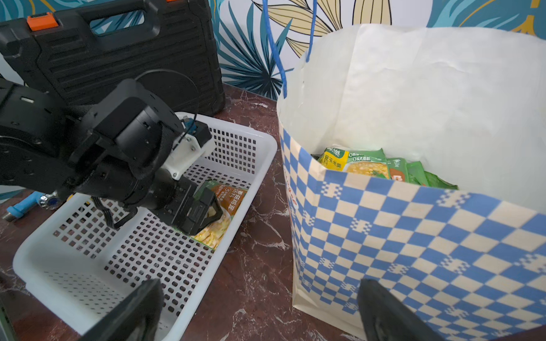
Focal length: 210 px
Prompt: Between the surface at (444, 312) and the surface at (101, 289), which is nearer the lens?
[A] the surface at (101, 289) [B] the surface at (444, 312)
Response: [B]

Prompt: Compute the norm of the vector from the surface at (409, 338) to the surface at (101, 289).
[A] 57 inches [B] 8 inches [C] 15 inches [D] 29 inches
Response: [C]

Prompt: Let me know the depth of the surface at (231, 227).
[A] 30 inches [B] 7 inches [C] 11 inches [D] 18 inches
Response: [C]

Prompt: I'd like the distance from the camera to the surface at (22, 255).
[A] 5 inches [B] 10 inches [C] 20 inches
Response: [B]

